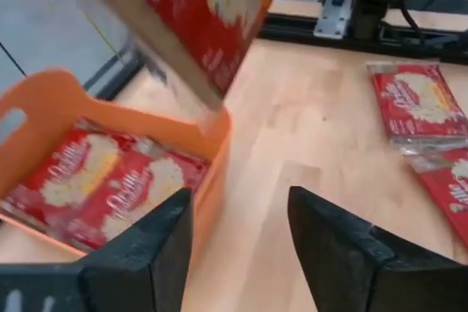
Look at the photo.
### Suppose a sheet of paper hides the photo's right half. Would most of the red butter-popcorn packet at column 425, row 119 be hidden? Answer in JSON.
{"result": "yes"}

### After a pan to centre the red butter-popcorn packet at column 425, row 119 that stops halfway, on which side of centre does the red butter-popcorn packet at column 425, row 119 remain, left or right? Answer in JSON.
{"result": "right"}

